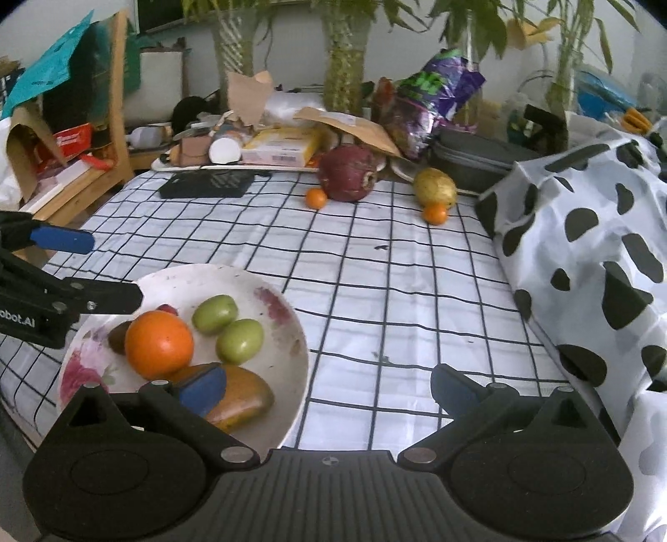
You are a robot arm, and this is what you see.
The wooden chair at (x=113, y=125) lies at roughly 66 centimetres from the camera.
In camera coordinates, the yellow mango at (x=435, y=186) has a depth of 36 centimetres.
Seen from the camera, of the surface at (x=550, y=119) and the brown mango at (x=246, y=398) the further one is the surface at (x=550, y=119).
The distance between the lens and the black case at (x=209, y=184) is 42 centimetres.
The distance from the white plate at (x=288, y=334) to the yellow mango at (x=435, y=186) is 27 centimetres.
